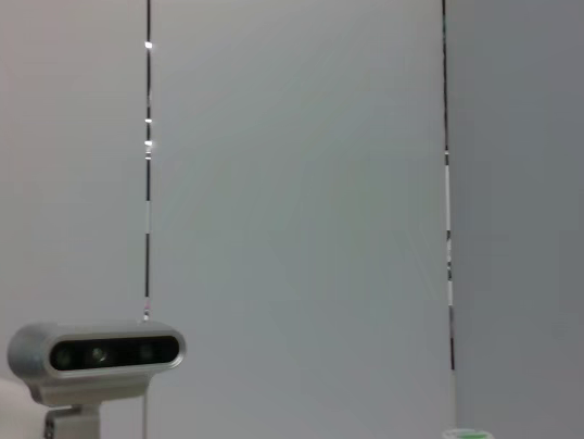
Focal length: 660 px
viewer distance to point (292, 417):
32.4 inches.
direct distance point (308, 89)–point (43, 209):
13.9 inches.
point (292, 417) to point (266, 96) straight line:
16.0 inches.
